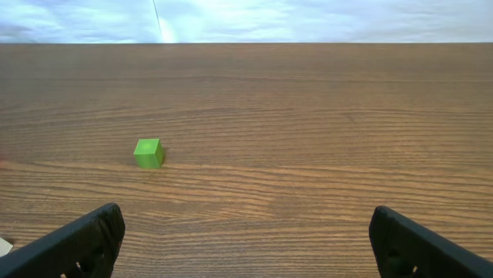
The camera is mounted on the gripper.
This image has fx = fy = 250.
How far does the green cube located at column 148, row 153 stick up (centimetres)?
2.2 centimetres

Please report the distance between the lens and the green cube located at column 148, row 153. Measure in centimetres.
30.7 centimetres

